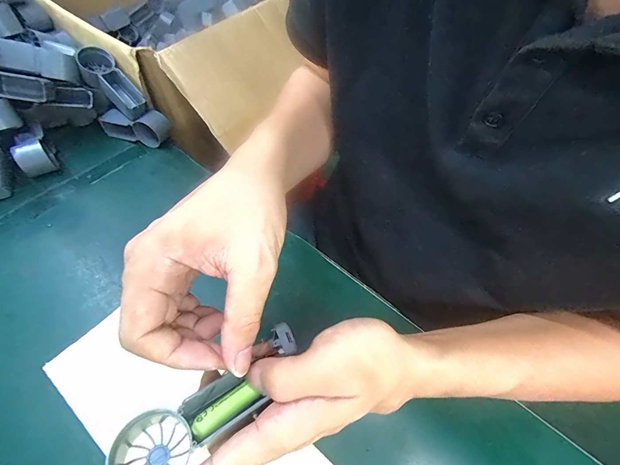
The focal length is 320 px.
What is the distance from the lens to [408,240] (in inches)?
13.05

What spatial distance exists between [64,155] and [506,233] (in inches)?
20.69

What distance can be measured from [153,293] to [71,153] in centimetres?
39.0

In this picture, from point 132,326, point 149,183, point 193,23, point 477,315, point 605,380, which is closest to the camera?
point 132,326

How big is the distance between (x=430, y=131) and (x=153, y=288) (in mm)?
226

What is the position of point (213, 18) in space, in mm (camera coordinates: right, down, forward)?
(-240, -532, 793)

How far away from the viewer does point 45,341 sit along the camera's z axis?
0.288 meters

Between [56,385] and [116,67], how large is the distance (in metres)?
0.362

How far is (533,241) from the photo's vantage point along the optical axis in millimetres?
240

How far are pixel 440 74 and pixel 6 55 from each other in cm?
49.1

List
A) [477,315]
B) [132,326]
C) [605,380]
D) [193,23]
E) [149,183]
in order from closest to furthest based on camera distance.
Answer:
[132,326] < [605,380] < [477,315] < [149,183] < [193,23]

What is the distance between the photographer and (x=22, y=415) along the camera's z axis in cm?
25.7

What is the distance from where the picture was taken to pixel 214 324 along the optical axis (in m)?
0.202

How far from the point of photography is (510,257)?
26.4 cm

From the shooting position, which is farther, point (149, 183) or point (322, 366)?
point (149, 183)

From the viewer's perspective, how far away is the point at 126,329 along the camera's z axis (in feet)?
0.511

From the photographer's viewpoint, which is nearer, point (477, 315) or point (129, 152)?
point (477, 315)

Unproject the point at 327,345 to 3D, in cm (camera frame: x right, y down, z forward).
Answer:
(1.0, 6.1, 17.2)

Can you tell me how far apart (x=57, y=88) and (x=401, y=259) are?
461 mm

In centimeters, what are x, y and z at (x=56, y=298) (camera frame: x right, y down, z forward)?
(-25.0, 6.5, 31.4)

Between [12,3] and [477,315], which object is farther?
[12,3]

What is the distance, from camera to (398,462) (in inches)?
10.10

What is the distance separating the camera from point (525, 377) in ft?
0.737
